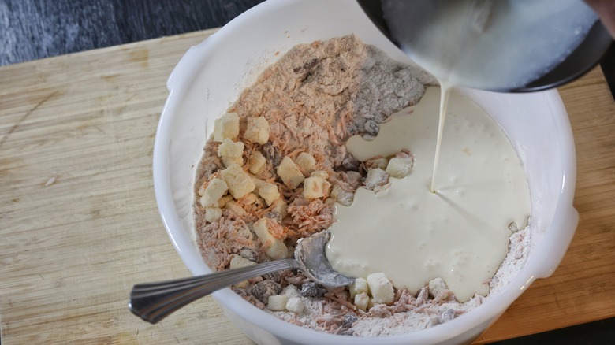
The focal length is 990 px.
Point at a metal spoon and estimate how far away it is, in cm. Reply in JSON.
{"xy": [207, 283], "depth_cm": 76.3}
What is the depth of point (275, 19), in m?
0.945
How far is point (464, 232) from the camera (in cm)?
90.0
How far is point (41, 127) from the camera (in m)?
1.013
